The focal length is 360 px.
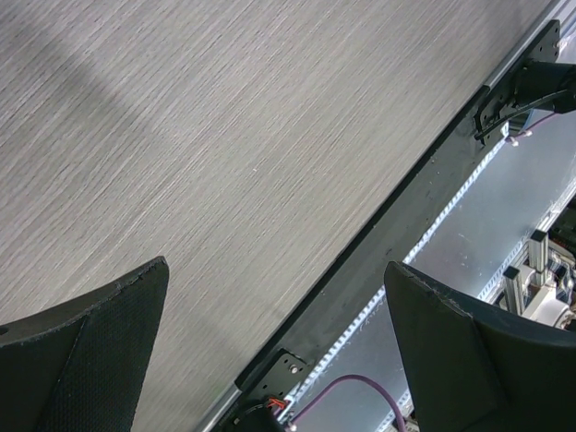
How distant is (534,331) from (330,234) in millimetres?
348

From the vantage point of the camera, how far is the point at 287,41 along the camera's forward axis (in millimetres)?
296

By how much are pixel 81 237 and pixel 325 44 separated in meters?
0.25

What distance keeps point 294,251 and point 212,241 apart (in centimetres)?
10.2

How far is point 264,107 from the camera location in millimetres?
307

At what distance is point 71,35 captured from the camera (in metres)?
0.21

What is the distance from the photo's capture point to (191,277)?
329mm

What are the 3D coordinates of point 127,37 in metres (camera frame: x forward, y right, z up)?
(0.230, -0.102, 0.114)

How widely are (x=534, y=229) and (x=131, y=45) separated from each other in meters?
0.93

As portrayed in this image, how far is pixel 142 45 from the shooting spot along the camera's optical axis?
0.24m

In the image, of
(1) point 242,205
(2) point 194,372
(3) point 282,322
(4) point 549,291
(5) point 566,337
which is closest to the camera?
(5) point 566,337

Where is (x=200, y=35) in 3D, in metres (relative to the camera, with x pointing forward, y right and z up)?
(0.255, -0.062, 0.127)

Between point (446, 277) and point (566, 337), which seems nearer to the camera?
point (566, 337)

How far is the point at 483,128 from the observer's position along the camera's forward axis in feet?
1.70

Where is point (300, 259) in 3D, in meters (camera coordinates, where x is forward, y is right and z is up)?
(0.408, 0.014, -0.049)

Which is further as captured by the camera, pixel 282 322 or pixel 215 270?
pixel 282 322

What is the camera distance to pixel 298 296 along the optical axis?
43.1cm

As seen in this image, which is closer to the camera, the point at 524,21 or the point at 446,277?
the point at 524,21

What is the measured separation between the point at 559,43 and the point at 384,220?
40.7cm

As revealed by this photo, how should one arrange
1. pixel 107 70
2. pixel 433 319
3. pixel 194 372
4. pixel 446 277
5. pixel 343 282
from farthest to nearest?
pixel 446 277 → pixel 343 282 → pixel 194 372 → pixel 107 70 → pixel 433 319

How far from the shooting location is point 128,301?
0.360 ft

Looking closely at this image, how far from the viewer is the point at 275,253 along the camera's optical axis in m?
0.38

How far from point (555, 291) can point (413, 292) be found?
1.16m
